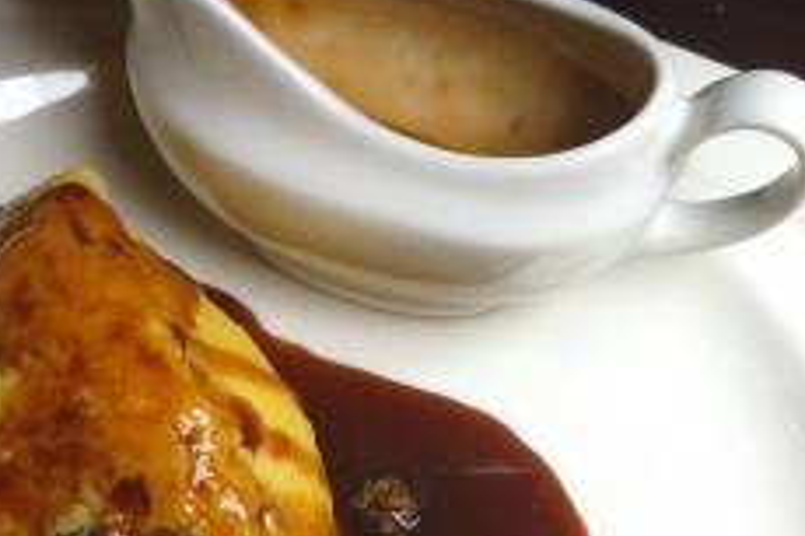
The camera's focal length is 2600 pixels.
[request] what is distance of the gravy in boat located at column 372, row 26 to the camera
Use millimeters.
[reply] Roughly 442 mm.
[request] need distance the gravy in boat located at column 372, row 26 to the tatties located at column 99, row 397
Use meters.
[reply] Roughly 0.094 m.
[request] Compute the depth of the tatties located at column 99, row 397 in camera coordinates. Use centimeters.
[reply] Roughly 39.1 cm.
